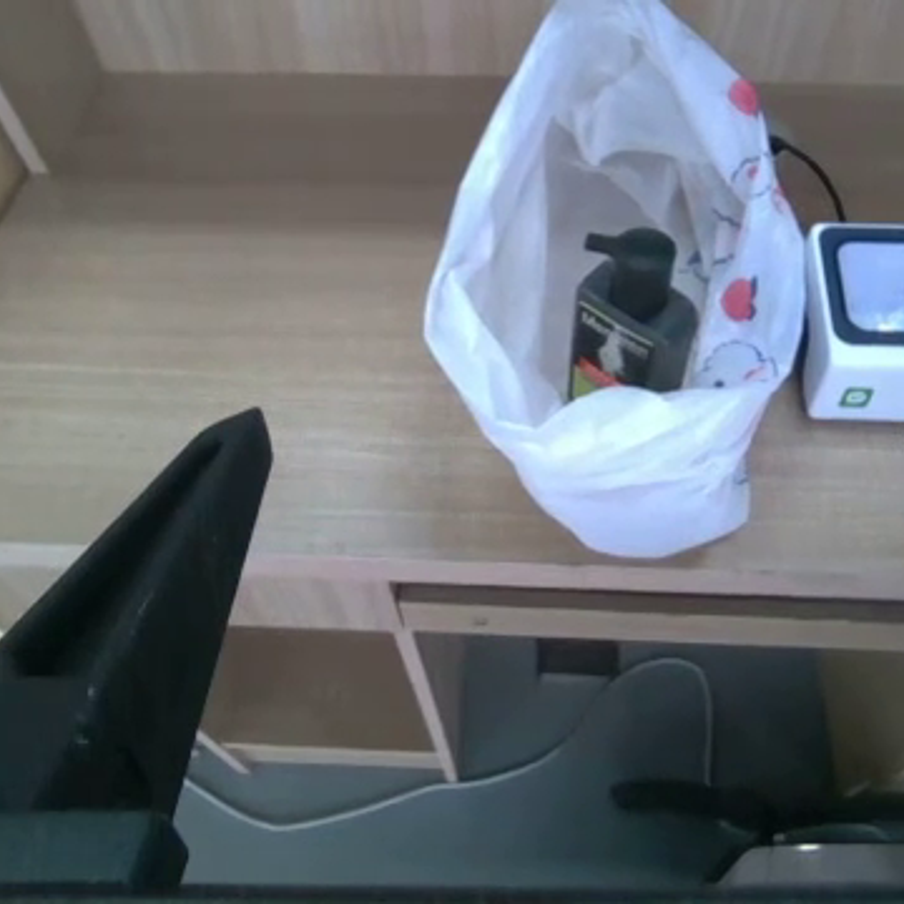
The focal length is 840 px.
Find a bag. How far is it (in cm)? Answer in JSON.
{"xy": [624, 139], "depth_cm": 59.4}
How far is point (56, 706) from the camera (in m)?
0.08
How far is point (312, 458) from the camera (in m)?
0.50
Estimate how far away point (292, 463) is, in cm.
49.6
